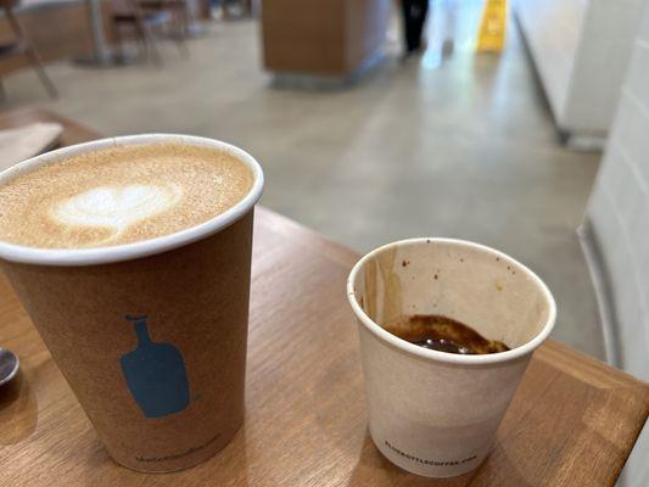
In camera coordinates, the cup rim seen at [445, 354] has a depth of 0.228 m.
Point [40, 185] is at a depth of 0.256 m.
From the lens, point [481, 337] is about 0.288 m away.
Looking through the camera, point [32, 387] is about 0.298 m away.
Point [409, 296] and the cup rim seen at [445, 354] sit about 0.066 m from each other.
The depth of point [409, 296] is 0.292 m.
